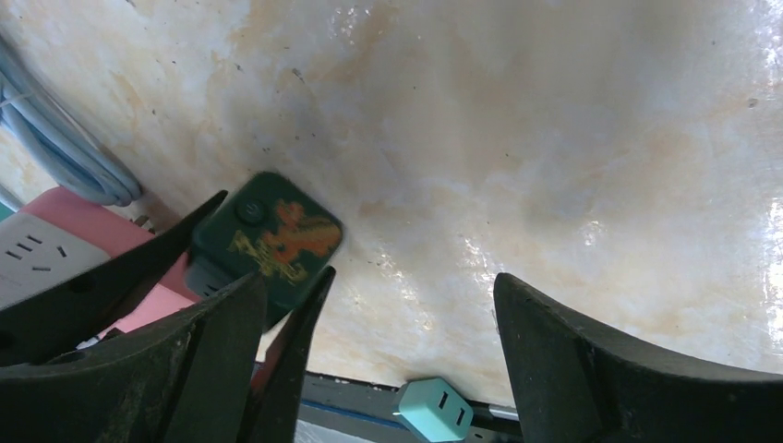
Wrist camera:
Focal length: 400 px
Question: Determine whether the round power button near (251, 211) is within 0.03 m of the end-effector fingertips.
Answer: No.

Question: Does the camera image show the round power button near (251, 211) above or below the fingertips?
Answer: Above.

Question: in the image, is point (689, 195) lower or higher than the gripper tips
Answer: Higher.

